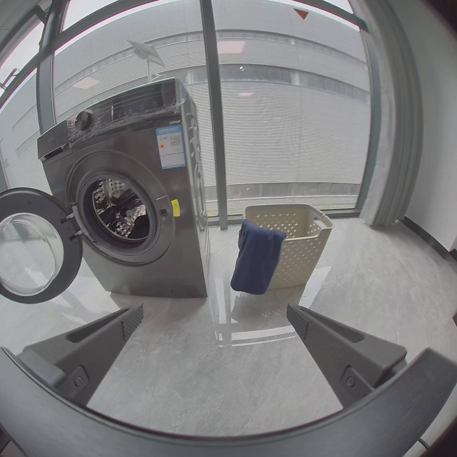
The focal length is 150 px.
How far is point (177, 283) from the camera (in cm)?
64.9
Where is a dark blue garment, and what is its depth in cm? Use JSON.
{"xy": [259, 245], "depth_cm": 53.7}
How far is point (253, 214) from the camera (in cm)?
76.3
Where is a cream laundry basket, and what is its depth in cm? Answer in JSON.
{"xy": [306, 227], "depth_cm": 74.7}
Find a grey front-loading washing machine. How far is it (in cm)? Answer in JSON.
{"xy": [122, 162], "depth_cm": 39.5}
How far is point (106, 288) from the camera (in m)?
0.721
